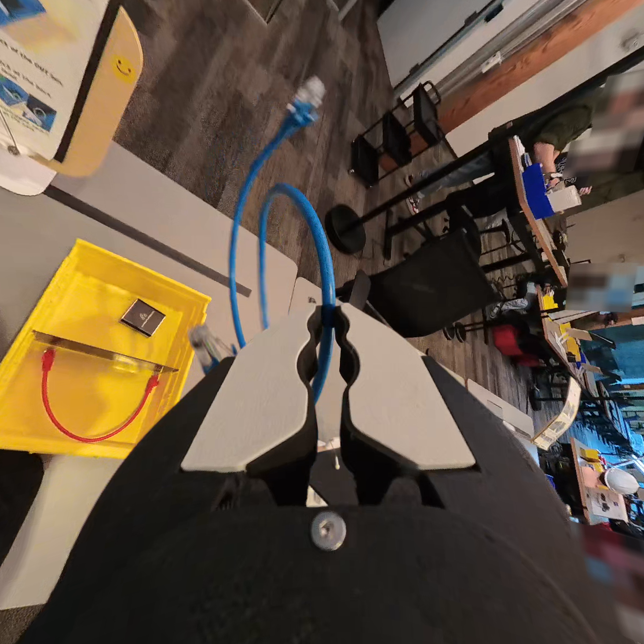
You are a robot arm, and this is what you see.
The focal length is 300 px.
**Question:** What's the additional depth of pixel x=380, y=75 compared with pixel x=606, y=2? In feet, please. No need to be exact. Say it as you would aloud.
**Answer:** six feet

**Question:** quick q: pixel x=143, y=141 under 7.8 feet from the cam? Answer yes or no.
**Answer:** yes

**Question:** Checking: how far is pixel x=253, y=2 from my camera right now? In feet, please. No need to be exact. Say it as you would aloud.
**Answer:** seven feet

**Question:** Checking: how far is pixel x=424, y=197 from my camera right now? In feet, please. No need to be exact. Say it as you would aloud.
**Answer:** twelve feet

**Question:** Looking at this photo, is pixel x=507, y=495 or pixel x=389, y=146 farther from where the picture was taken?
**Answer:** pixel x=389, y=146

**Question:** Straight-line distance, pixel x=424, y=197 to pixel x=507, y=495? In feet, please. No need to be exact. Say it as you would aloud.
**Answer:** thirteen feet

